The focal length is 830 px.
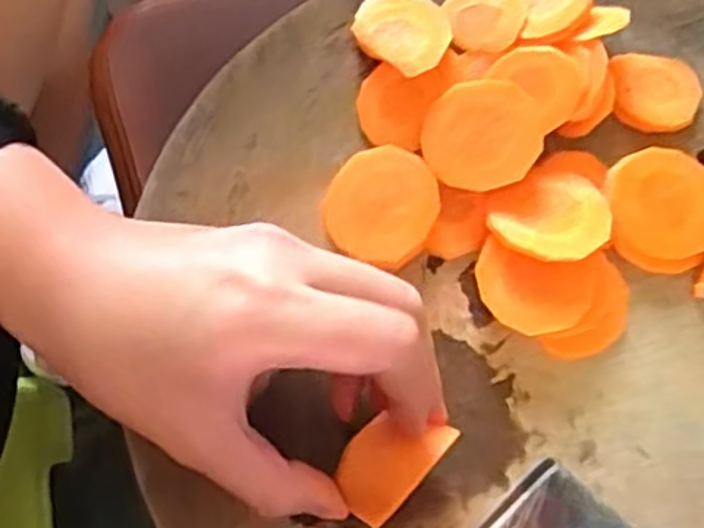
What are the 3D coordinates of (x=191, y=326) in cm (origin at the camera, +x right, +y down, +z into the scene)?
(-5.0, 1.9, 25.3)

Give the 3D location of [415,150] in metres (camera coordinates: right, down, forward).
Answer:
(0.027, -0.048, 0.357)

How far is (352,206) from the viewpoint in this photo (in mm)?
344

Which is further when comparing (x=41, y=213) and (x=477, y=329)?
(x=477, y=329)

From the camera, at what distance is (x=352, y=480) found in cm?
29.5

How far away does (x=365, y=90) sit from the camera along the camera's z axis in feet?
1.183

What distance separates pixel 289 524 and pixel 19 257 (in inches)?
5.66

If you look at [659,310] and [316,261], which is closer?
[316,261]

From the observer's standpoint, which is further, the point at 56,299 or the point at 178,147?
the point at 178,147

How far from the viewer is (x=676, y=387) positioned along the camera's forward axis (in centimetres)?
34.8

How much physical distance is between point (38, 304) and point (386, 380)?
0.119 metres

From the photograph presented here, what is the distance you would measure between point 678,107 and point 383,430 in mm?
195

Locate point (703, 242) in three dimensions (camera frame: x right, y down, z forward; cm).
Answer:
(14.4, -0.9, 35.4)

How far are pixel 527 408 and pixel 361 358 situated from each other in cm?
11.0

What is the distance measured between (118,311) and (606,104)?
0.713ft

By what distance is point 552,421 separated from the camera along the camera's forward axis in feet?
1.112

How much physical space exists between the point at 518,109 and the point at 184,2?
0.182 metres

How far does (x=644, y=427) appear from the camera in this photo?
34.3 cm

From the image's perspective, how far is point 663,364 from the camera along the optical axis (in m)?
0.351

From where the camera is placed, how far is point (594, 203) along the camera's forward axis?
0.343 meters

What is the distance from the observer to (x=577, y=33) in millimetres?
358
